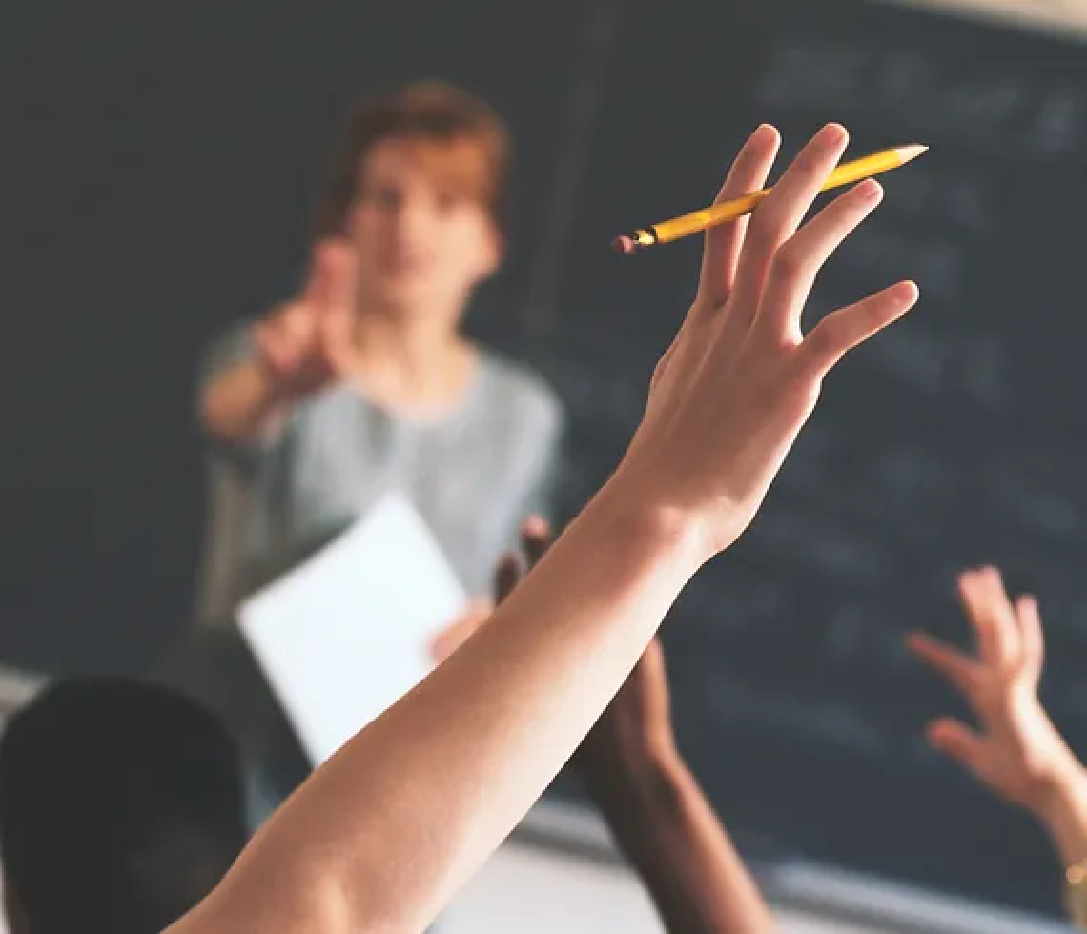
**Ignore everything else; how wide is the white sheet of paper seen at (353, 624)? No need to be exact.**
23cm

